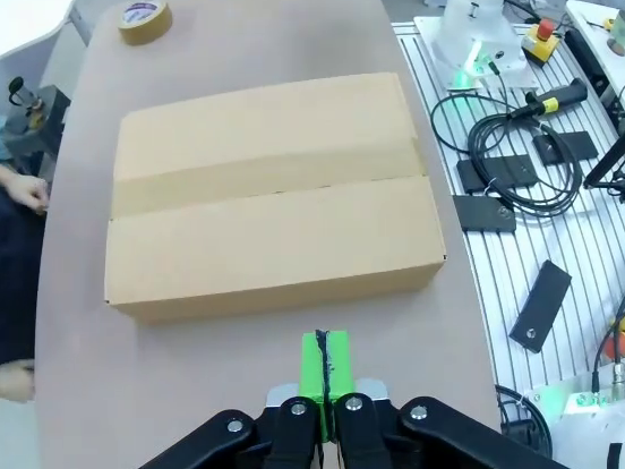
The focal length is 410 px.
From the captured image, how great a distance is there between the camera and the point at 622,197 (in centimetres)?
61.2

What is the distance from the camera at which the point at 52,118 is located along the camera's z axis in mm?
1319

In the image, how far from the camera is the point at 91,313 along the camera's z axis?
0.487 meters

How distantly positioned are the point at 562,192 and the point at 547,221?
61mm

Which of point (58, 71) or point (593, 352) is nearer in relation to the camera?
point (593, 352)

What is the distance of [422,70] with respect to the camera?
80.4 cm

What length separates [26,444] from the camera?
1173 mm

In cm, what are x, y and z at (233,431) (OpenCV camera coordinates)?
(-2.0, 5.0, 9.6)

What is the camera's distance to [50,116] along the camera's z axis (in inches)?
51.37

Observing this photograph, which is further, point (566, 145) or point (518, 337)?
point (566, 145)

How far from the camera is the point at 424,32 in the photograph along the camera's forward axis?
0.841 meters

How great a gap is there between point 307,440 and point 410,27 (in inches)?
38.12

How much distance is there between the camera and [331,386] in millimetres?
117

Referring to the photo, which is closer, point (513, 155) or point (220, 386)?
point (220, 386)

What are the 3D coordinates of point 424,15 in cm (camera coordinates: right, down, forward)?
(60.7, -117.8, 193.7)

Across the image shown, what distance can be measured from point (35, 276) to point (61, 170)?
20.2 centimetres

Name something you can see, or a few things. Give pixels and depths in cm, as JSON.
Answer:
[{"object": "table", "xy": [460, 339], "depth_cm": 45.5}]

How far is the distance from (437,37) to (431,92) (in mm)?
135
